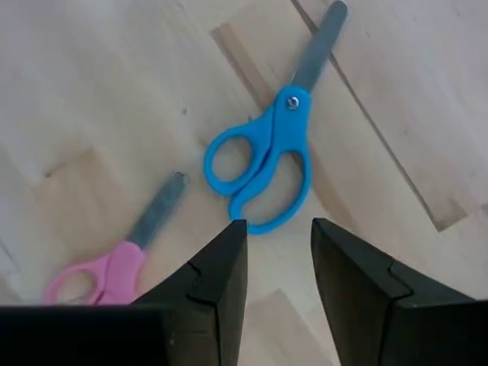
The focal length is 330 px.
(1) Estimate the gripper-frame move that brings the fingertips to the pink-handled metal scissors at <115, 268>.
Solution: 86 mm to the left, 52 mm down, 56 mm forward
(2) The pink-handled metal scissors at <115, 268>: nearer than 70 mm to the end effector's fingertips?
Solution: No
